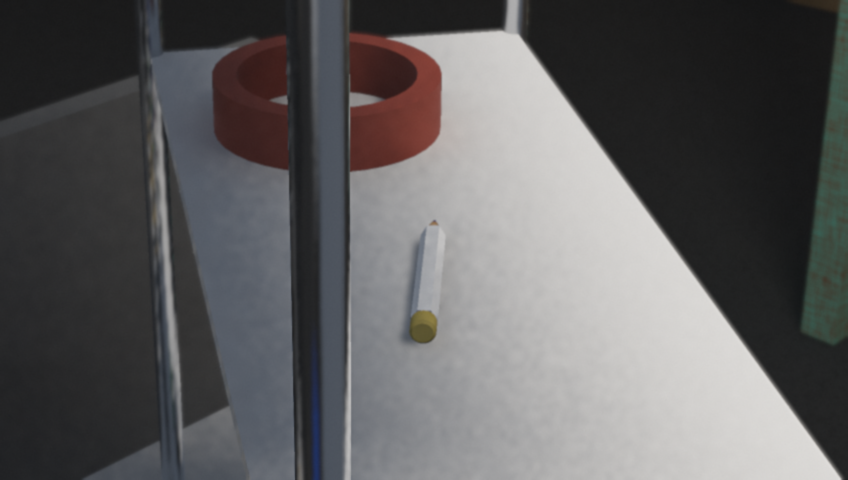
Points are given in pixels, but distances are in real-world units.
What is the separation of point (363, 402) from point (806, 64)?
3.26 meters

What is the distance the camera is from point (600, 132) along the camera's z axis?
3.43m

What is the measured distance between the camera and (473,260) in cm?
69.3

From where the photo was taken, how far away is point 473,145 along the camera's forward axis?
2.579 feet

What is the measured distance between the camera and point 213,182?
2.461 ft

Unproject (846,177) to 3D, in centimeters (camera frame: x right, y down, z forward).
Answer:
(58.8, -8.7, 263.1)

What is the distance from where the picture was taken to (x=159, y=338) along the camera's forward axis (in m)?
0.94

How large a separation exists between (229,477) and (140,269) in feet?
0.57

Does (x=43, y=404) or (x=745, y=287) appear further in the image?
(x=745, y=287)

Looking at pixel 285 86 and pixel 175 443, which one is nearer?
pixel 285 86

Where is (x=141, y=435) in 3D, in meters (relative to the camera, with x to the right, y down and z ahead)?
(-0.186, 0.128, 1.242)

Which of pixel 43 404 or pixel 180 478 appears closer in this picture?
pixel 180 478

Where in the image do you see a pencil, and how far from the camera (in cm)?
(427,284), 65.8 cm

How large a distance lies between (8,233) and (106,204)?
0.235 ft

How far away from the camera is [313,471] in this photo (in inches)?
15.56

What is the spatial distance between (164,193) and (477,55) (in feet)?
0.54

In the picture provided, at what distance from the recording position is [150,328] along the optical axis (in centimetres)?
121.6

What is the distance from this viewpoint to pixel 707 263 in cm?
297.4
